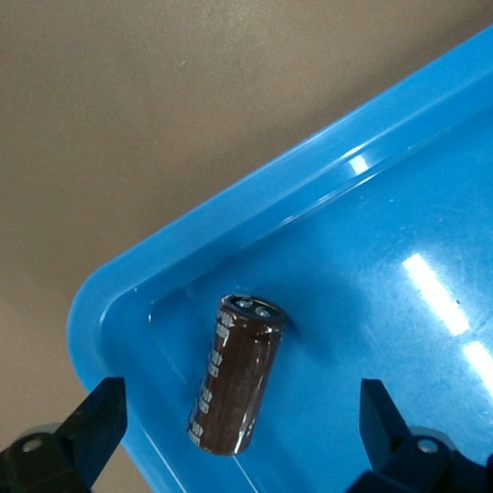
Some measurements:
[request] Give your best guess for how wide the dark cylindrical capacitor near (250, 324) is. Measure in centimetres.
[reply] Somewhere near 2.4 cm.
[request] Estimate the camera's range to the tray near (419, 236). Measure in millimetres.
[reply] About 169 mm from the camera.
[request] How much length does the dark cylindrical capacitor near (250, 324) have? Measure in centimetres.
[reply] About 6.5 cm.
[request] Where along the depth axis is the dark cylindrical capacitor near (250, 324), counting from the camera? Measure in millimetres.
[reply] Looks like 151 mm.
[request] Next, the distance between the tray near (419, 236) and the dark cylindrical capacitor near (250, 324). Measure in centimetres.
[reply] I'd say 8.1 cm.
